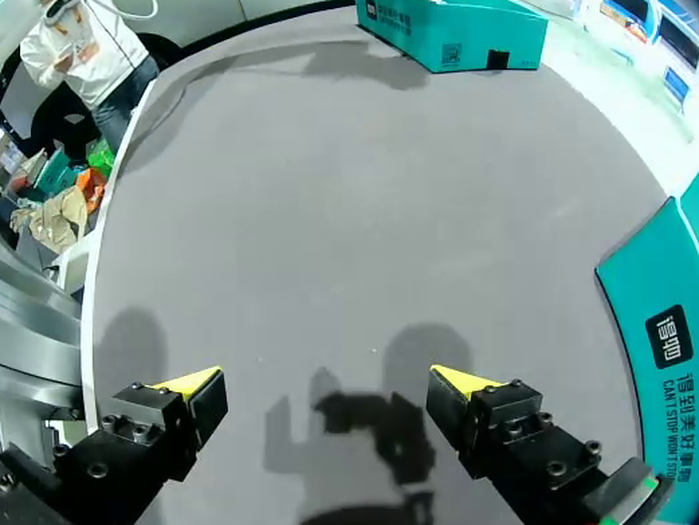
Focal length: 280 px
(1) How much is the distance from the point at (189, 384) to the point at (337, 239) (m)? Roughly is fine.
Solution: About 0.22 m.
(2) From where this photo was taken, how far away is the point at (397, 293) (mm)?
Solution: About 247 mm.
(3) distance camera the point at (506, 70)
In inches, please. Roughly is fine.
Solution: About 16 in.
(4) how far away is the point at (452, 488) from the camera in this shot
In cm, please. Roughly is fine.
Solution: About 17 cm.
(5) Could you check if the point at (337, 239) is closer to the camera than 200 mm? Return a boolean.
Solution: False
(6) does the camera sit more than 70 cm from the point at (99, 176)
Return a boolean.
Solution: True
